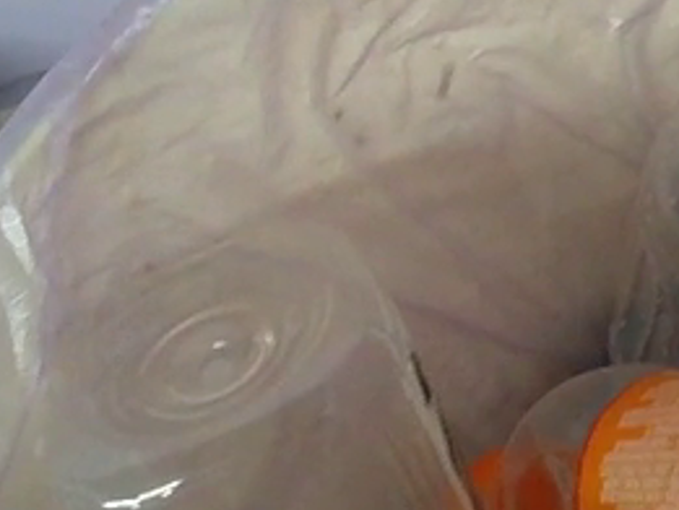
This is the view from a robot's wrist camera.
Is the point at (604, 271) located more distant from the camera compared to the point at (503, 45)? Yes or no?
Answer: Yes.
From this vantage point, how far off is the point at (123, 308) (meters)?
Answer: 0.190 m.
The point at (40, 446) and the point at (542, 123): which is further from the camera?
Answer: The point at (542, 123).
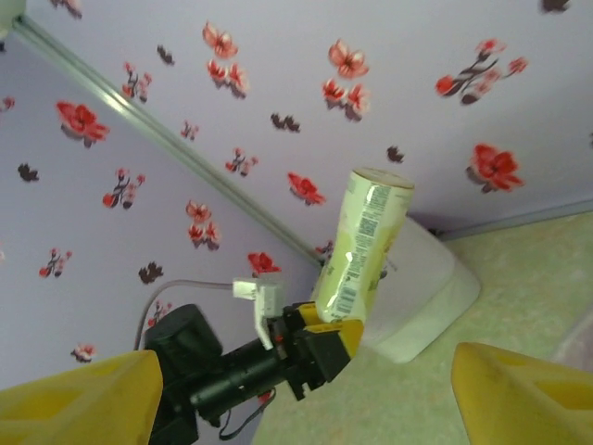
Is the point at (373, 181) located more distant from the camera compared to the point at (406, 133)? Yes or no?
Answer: No.
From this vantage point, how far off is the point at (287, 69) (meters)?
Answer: 0.641 m.
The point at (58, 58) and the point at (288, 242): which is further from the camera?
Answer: The point at (288, 242).
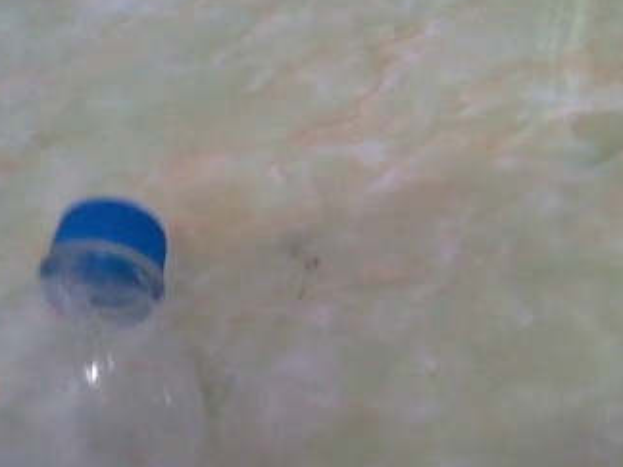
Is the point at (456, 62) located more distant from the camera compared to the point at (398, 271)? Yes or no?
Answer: Yes.
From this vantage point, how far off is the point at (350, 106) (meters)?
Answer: 0.297 m.
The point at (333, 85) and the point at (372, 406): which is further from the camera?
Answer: The point at (333, 85).
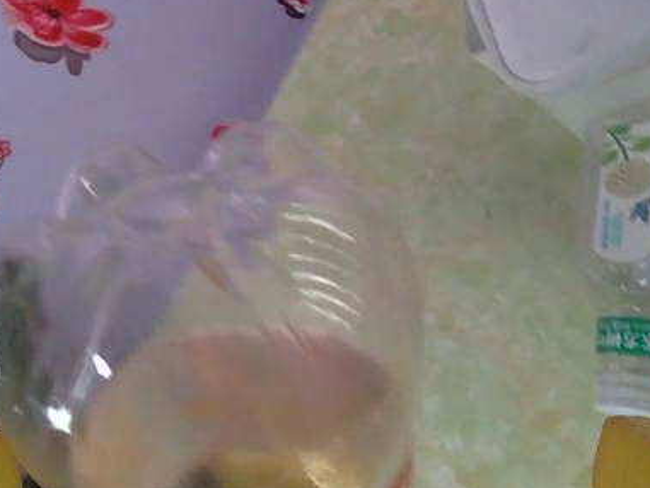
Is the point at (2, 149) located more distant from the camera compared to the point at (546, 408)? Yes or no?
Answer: Yes.
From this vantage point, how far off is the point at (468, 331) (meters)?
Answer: 0.458 m.
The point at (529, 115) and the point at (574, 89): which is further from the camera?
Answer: The point at (529, 115).
